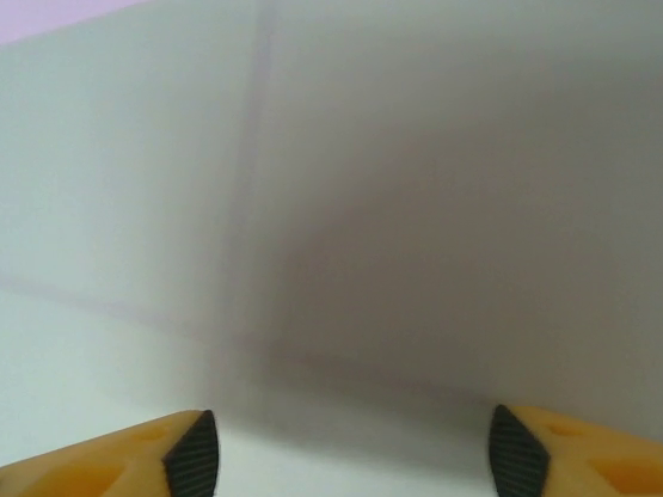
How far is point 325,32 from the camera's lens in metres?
0.10

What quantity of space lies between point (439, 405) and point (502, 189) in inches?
1.87

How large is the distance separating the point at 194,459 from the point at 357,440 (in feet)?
0.13

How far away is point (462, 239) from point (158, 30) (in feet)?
0.27

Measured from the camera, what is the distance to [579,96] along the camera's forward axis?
0.09m

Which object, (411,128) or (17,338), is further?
(17,338)

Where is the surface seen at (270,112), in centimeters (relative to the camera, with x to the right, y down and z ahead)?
(-1.3, -2.9, 10.3)

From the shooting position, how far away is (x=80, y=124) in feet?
0.37

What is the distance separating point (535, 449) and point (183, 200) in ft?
0.28

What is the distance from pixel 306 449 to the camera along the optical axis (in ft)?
0.35

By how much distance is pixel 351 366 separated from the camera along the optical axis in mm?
104

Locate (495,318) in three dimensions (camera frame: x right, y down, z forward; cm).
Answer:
(3.4, 1.4, 9.6)

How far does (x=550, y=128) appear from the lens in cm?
9.1

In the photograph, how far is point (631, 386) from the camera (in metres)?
0.09

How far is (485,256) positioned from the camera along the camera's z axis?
0.313 feet

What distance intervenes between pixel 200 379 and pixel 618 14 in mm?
116

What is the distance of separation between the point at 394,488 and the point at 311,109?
0.09m

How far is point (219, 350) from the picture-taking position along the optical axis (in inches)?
4.34

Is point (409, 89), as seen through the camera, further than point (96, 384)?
No

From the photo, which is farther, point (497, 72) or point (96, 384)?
point (96, 384)

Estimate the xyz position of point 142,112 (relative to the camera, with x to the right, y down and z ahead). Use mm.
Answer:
(-43, -31, 109)
